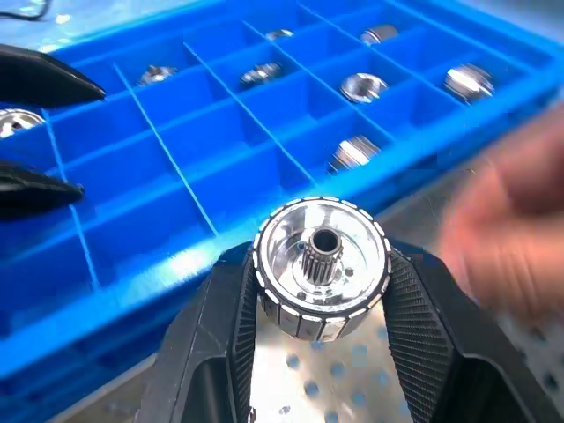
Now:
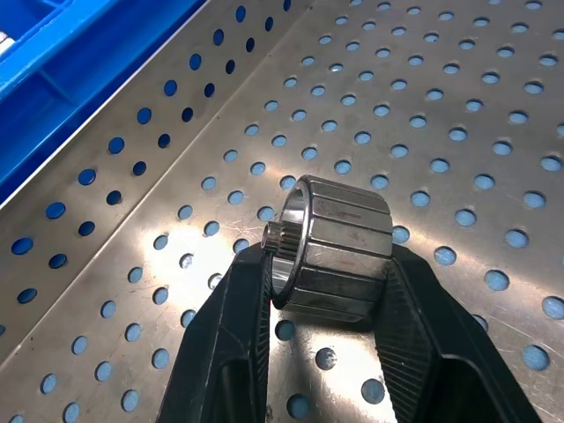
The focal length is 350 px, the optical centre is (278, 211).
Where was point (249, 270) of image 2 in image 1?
on the gripper
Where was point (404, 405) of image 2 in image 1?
on the gripper
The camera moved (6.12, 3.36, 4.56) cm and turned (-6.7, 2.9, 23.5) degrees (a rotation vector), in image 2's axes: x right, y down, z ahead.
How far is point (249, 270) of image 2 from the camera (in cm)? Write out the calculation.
In image 1: it moves with the camera, so can't triangulate
Depth by eye ≈ 7.9 cm
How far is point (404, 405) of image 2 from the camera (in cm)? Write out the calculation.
In image 1: it moves with the camera, so can't triangulate
Depth by eye ≈ 7.2 cm
